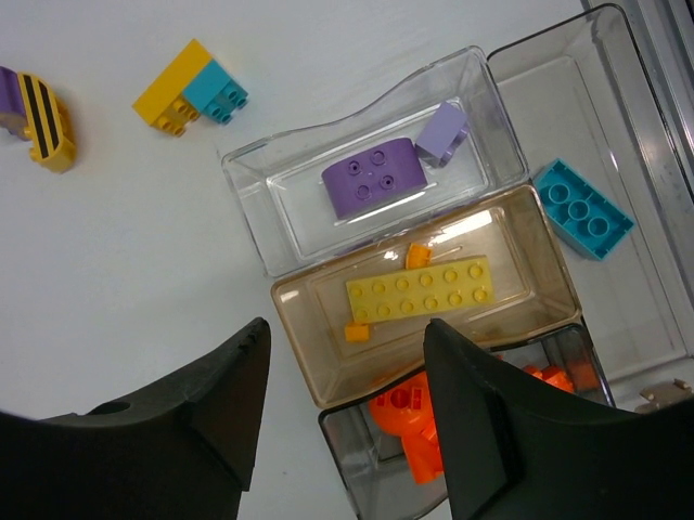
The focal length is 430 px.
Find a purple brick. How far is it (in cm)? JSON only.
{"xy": [13, 116], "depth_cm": 28.5}
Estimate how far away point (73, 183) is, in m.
0.327
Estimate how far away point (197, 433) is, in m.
0.077
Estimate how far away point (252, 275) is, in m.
0.315
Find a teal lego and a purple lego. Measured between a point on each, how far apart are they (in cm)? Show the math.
Teal lego: at (213, 92), depth ≈ 28.0 cm
Purple lego: at (384, 172), depth ≈ 25.9 cm
Offset across the image ≈ 12.5 cm
Depth offset = 28.0 - 25.9 = 2.1 cm
Distance = sqrt(offset across the image^2 + depth offset^2) = sqrt(12.5^2 + 2.1^2) = 12.7 cm
